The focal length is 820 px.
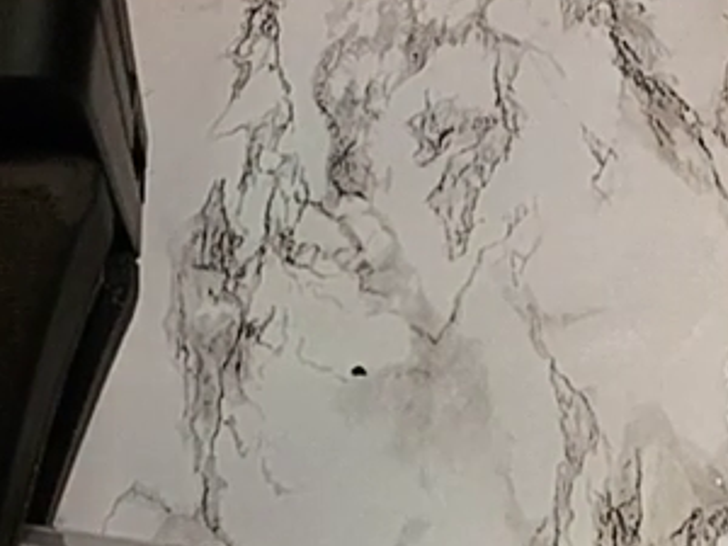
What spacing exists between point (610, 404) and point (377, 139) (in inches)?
5.32

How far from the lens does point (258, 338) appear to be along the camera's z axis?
0.949ft

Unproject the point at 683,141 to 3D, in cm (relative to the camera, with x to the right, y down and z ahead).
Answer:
(11.9, -5.2, 29.2)

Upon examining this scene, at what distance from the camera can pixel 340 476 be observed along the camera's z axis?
0.859ft

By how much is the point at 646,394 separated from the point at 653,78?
0.131 m

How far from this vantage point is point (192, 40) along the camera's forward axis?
361 mm

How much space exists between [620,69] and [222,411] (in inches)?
7.93

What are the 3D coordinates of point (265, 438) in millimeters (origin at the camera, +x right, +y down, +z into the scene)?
(-34, 55, 273)

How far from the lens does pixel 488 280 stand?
0.282 meters

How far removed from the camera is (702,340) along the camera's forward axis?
25.7 cm

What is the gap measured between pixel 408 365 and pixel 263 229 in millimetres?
79

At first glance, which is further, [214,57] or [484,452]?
[214,57]

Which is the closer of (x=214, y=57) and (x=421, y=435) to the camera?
(x=421, y=435)

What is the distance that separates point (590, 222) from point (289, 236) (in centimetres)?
11.0

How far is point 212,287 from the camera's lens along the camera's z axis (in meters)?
0.302

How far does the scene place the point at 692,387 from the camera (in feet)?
0.825

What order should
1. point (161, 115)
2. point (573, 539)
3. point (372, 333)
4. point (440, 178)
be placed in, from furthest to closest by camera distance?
point (161, 115)
point (440, 178)
point (372, 333)
point (573, 539)

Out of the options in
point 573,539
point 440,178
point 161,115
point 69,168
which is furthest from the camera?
point 161,115

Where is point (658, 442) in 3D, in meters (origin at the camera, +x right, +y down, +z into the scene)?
(0.094, 0.054, 0.246)

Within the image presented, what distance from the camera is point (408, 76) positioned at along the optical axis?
1.075 ft

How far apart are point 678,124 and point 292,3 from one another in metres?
0.177

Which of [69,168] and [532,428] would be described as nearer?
[69,168]

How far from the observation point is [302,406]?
0.903ft
